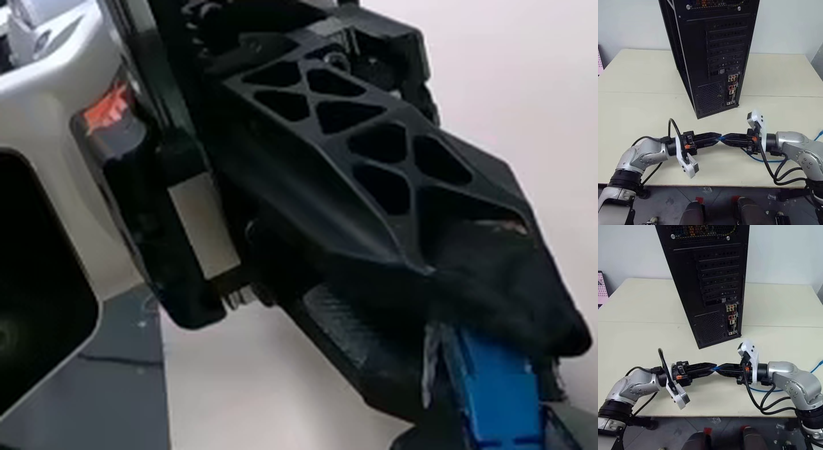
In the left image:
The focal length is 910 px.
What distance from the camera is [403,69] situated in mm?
157

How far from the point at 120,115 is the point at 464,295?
75 mm

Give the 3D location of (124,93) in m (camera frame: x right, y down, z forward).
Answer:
(-0.028, -0.021, 0.156)

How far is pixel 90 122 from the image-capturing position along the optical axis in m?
0.157

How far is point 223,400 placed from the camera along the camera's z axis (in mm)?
293

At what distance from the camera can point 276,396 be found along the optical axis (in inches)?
11.12

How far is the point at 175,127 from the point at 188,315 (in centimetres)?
3.4

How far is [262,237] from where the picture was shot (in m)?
0.153

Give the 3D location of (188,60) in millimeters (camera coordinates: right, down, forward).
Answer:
(-16, -24, 146)

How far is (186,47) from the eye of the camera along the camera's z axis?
14.5cm

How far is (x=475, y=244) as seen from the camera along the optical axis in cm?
10.3

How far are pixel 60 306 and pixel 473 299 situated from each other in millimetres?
94

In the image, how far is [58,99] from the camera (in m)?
0.190

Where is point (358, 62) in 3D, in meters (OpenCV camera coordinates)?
(0.010, -0.027, 0.156)

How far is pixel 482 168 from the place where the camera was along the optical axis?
0.114 m

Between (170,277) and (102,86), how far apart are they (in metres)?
0.053
